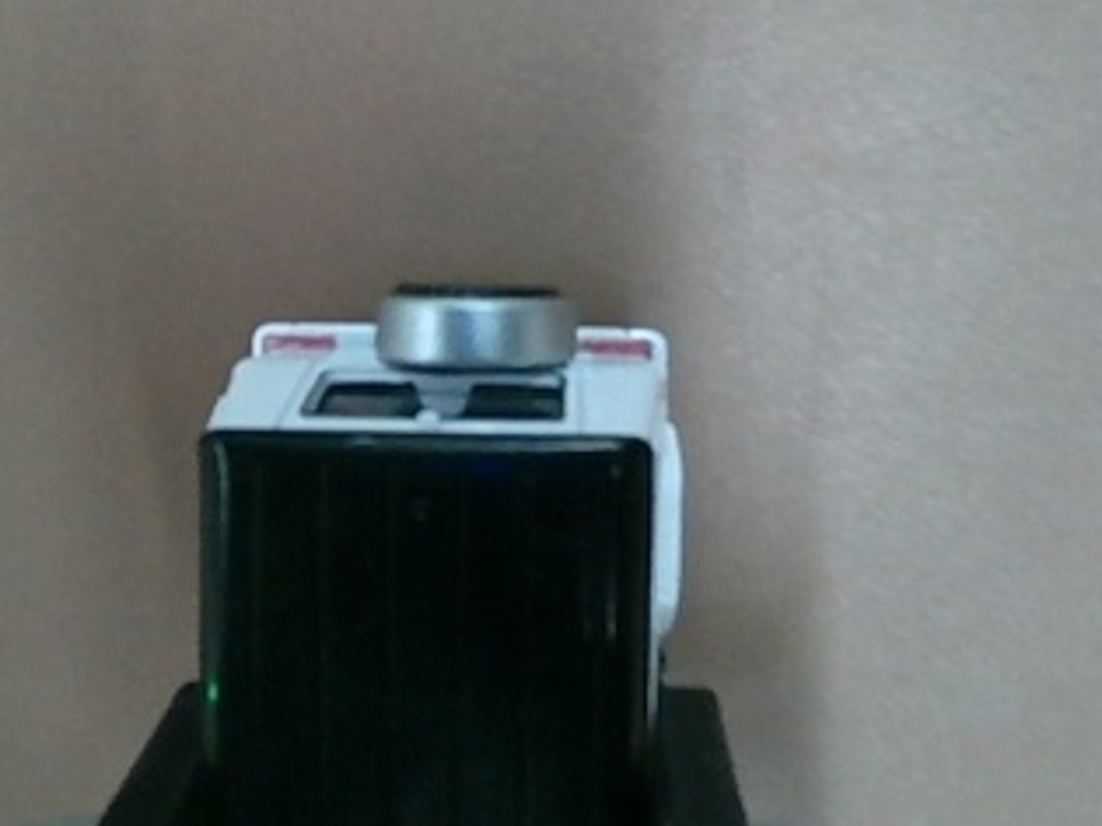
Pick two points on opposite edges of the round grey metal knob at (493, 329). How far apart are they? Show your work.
Physical size: about 2.0 cm
Endpoints: (379, 329), (575, 329)
Size in the image = 575 - 379 = 196 px
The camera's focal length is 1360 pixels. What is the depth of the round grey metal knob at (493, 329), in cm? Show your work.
Distance = focal length * physical size / size in the image = 1360 * 2.0 / 196 = 13.9 cm
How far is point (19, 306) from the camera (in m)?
0.17
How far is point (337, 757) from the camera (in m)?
0.12
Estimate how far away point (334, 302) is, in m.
0.17
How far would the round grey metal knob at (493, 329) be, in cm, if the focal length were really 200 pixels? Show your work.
Distance = focal length * physical size / size in the image = 200 * 2.0 / 196 = 2.0 cm
